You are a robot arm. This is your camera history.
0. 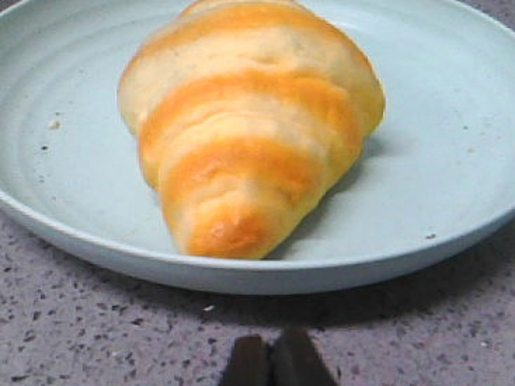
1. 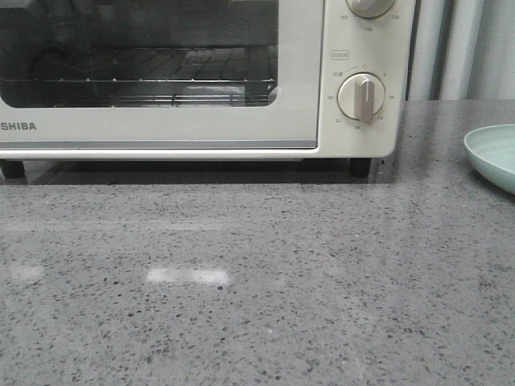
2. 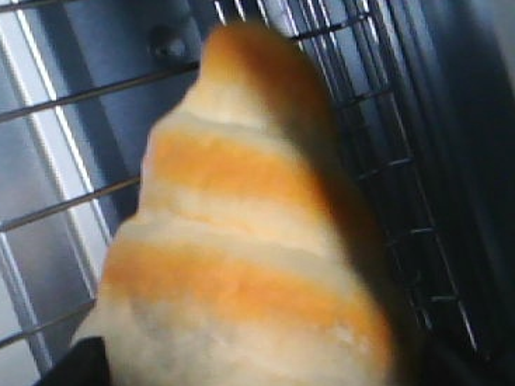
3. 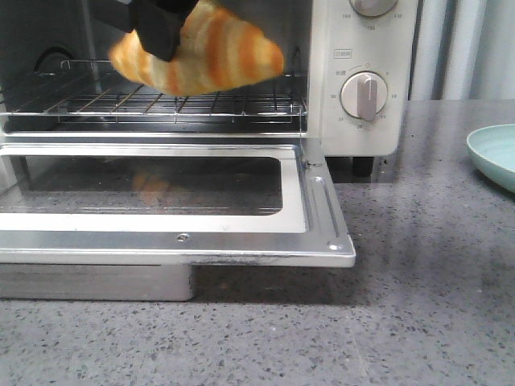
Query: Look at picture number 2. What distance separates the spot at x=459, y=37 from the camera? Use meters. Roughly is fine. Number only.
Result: 0.27
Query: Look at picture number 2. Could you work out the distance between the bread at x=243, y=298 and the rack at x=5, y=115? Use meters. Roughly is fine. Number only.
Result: 0.13
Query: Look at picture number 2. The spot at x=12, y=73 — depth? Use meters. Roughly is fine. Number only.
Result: 0.21
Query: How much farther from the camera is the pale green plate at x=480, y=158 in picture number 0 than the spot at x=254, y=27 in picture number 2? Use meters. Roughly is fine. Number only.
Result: 0.10
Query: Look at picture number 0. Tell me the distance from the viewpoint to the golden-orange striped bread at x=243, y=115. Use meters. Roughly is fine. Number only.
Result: 0.19
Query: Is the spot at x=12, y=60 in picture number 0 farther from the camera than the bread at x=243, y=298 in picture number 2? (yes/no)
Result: Yes.
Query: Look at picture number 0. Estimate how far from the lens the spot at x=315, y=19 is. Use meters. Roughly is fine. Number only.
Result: 0.22
